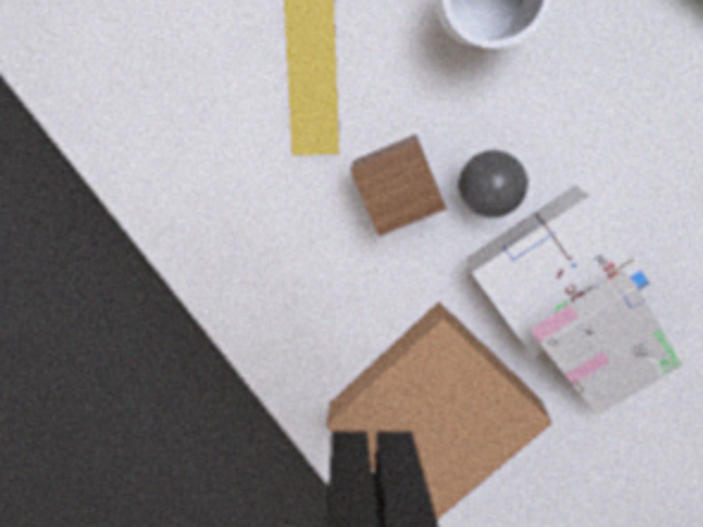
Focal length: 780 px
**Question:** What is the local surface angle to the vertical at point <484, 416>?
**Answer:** About 90 deg.

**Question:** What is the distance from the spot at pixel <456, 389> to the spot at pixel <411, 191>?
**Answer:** About 12cm.

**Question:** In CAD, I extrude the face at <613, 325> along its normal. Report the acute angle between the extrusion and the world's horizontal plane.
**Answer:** About 59 deg.

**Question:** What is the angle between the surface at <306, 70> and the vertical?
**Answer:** About 90 deg.

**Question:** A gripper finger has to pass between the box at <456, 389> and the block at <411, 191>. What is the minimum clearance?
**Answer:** About 6cm.

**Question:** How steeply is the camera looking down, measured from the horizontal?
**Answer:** About 74 deg.

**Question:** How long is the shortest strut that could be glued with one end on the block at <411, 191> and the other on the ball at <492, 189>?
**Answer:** About 1cm.

